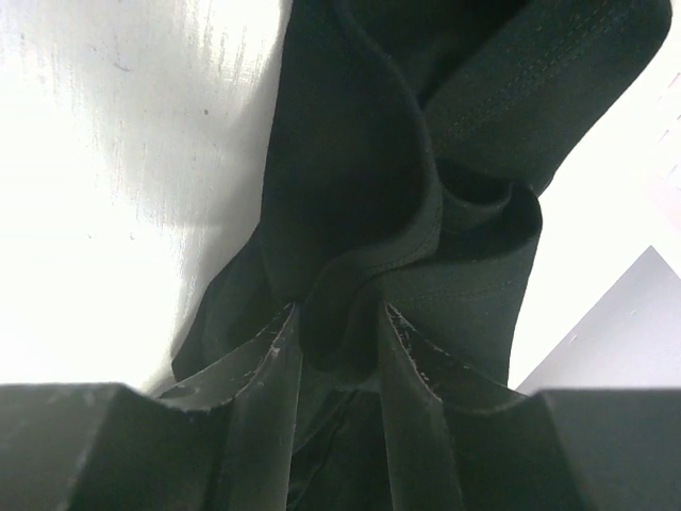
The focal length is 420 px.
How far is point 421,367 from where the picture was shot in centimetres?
8.9

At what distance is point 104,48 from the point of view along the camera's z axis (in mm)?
101

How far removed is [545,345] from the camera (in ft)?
1.543

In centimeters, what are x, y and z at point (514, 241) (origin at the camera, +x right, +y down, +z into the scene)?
(5.9, -0.7, 14.0)

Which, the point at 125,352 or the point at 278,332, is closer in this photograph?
the point at 278,332

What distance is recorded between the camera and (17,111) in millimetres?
101

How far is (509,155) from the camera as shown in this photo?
0.136 metres

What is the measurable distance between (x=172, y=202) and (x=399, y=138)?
76mm

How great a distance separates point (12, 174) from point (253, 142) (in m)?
0.067

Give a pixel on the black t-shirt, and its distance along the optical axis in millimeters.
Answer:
(362, 160), 126 millimeters

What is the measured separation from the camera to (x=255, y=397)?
8.6 cm

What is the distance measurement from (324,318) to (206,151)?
66mm

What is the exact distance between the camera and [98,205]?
0.126 metres

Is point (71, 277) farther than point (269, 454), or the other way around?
point (71, 277)

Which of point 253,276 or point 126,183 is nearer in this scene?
point 126,183

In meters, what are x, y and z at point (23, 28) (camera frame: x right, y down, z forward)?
(-0.071, -0.052, 0.092)

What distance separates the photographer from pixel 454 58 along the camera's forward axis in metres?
0.116

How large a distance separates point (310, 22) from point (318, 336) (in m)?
0.096
